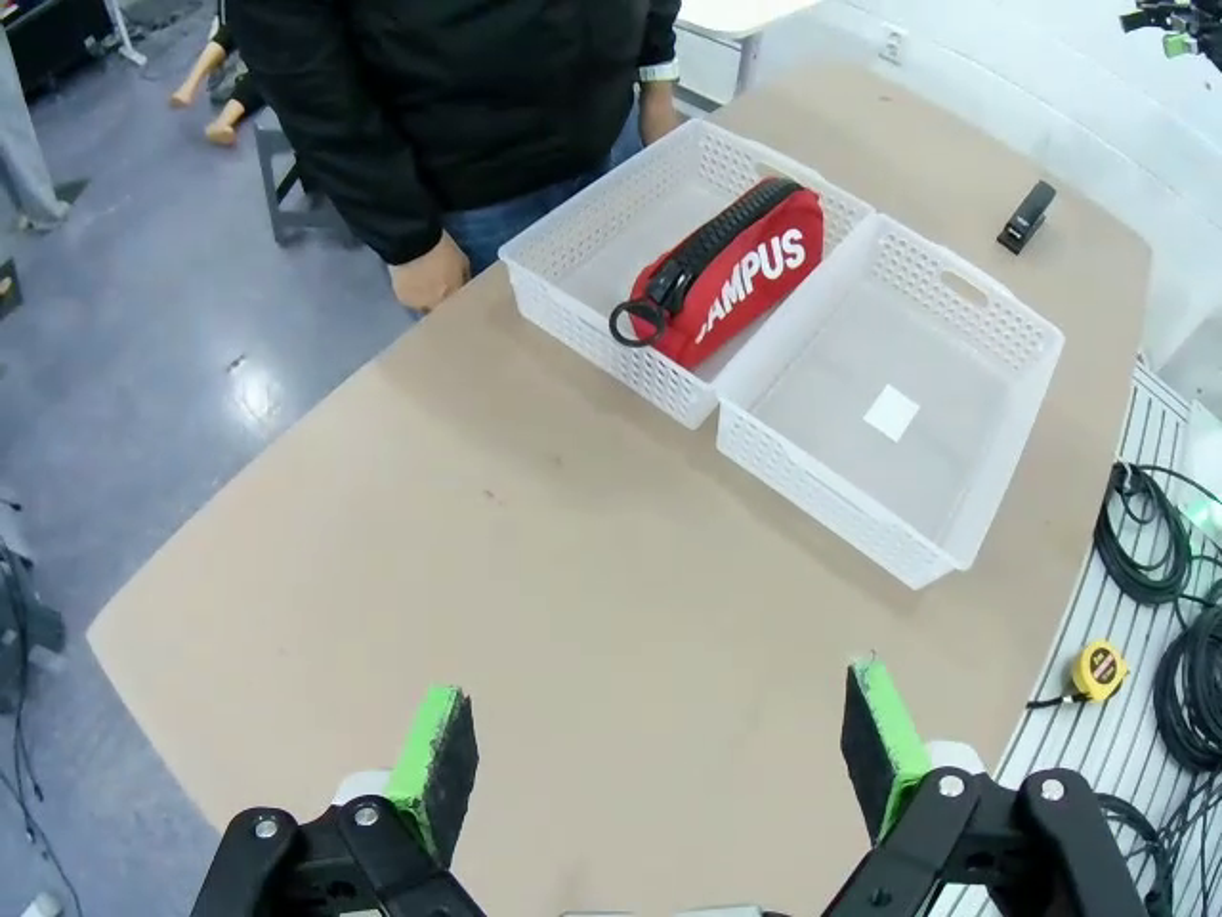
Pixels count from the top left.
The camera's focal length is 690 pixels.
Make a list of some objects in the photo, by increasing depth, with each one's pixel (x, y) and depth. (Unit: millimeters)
- red pencil case: [743, 262], 544 mm
- yellow tape measure: [1100, 669], 550 mm
- white plastic basket: [896, 396], 568 mm
- white plastic basket: [581, 260], 616 mm
- coiled black cable: [1163, 581], 626 mm
- gray stool: [272, 140], 1581 mm

